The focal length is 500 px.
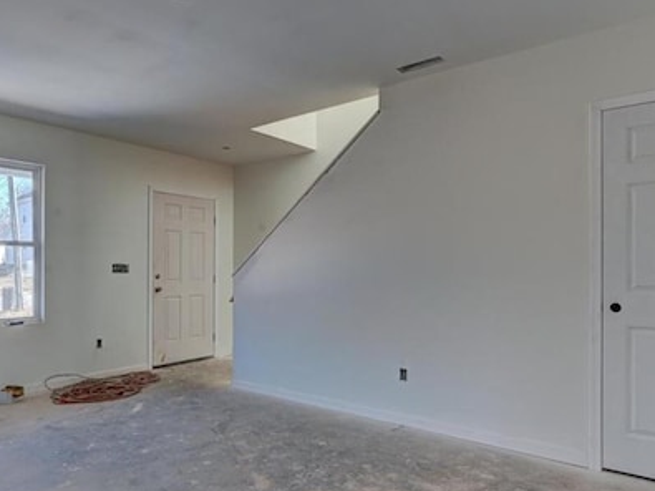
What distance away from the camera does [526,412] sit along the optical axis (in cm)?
326

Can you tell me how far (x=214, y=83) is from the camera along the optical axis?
149 inches

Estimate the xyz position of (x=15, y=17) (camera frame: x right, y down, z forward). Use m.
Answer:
(-1.71, -1.24, 2.71)

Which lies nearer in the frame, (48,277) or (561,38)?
(561,38)

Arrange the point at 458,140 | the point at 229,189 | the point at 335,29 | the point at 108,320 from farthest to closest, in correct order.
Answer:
the point at 229,189 → the point at 108,320 → the point at 458,140 → the point at 335,29

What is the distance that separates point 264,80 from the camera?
374cm

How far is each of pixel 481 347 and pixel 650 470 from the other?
44.3 inches

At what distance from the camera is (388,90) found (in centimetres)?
392

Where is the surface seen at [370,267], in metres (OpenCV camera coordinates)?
(0.34, 0.18, 4.03)

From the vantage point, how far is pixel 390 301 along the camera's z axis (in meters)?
3.91

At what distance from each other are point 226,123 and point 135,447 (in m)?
3.01

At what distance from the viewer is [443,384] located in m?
3.62

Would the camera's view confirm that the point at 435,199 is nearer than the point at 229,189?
Yes

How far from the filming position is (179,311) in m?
6.09

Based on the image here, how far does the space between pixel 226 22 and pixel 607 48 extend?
223 cm

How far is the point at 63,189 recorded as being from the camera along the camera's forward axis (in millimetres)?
4944

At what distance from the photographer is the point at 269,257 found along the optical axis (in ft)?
15.5

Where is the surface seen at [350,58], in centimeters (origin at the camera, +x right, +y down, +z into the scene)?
(15, -123, 339)

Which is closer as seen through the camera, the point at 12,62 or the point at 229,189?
the point at 12,62

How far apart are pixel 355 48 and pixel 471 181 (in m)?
1.19

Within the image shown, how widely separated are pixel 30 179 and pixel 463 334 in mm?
4243

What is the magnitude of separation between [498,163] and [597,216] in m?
0.70

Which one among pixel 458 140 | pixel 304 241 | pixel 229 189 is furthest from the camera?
pixel 229 189
